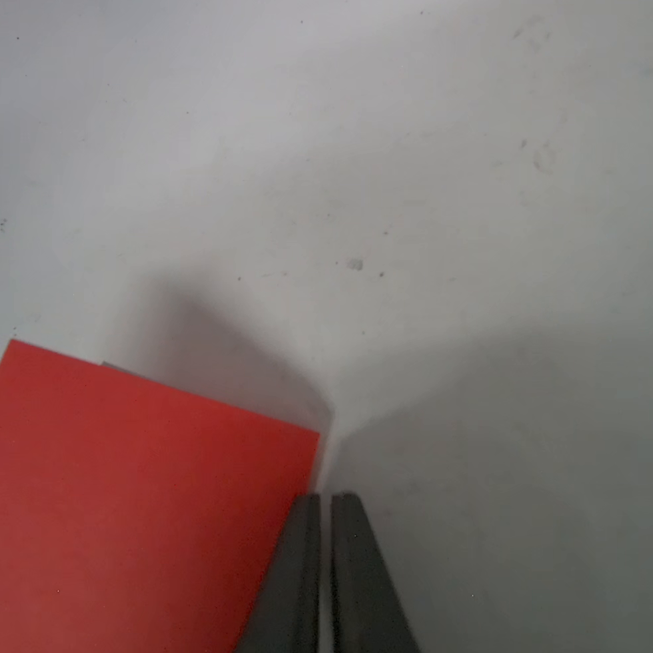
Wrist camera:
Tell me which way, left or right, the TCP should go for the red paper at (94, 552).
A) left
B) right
A
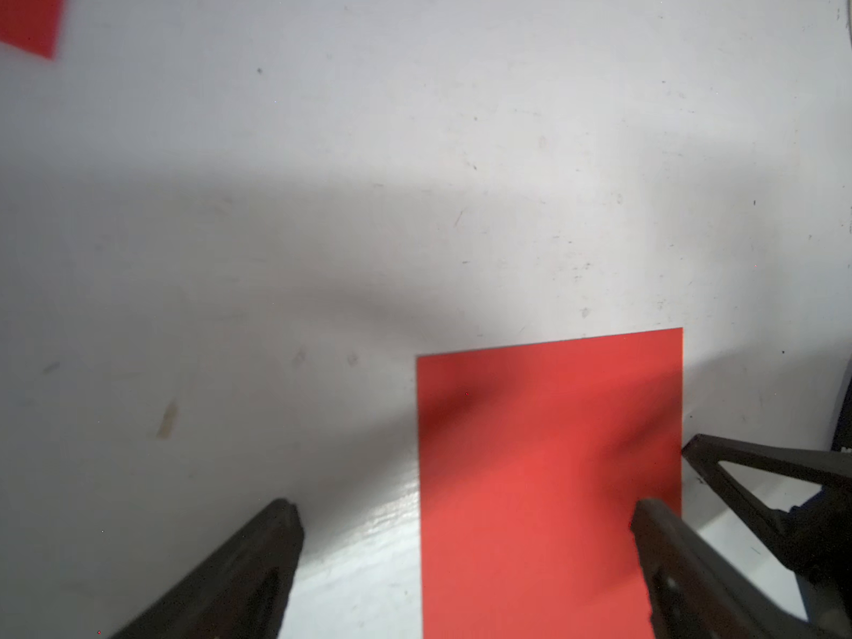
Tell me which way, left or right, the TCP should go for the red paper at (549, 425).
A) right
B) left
A
